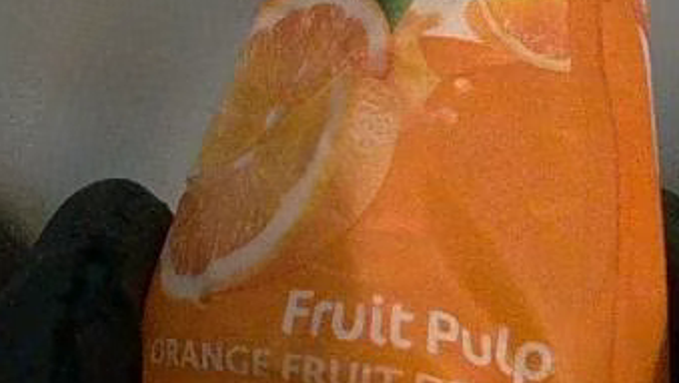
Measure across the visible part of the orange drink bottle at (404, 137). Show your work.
Actual span ≈ 4.5 cm
Endpoints: (208, 131), (654, 146)
Apparent span = √((654 - 208)² + (146 - 131)²) = 446 px
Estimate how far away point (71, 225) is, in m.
0.082
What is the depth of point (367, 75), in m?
0.075
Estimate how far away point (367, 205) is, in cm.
6.8
